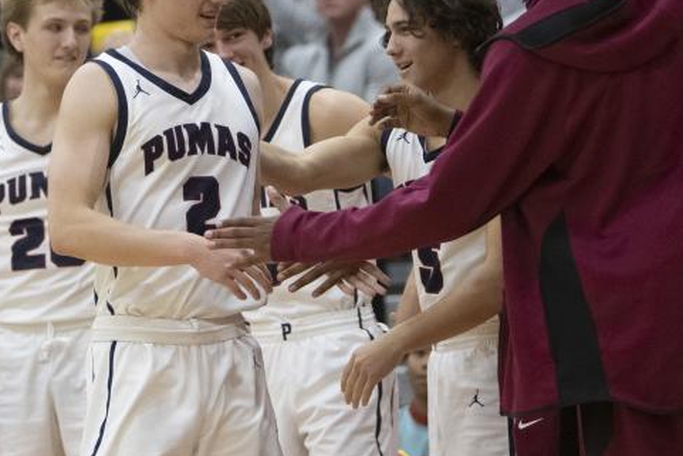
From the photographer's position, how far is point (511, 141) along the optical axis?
7960mm

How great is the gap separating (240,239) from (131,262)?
42cm

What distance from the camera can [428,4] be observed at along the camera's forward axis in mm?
10654

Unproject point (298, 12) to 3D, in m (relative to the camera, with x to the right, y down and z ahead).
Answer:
(-0.22, -1.10, 19.74)

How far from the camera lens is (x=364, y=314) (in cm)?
1159

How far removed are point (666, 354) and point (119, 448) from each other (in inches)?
71.9

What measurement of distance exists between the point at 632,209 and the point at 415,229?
570 mm

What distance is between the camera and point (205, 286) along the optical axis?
9365mm

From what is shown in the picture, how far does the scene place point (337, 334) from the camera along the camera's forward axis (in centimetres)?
1138

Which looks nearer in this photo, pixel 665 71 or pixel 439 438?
pixel 665 71

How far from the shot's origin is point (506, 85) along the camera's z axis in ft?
26.1

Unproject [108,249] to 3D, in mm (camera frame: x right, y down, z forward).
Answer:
(-540, 49, 8959)

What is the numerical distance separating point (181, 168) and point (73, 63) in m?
2.35

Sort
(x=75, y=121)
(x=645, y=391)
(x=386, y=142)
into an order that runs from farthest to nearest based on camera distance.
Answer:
(x=386, y=142) > (x=75, y=121) > (x=645, y=391)

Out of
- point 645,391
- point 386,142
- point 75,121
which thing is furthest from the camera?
point 386,142

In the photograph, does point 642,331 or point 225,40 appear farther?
point 225,40

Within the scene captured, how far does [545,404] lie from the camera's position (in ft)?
26.2

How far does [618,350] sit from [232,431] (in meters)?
1.74

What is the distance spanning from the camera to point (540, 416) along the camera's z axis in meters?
8.75

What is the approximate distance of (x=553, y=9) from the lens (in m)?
7.92

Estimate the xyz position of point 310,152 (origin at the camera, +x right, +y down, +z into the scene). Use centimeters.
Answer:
(-8, -20, 1026)

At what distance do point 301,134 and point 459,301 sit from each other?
5.63ft

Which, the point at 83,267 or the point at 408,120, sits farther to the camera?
the point at 83,267
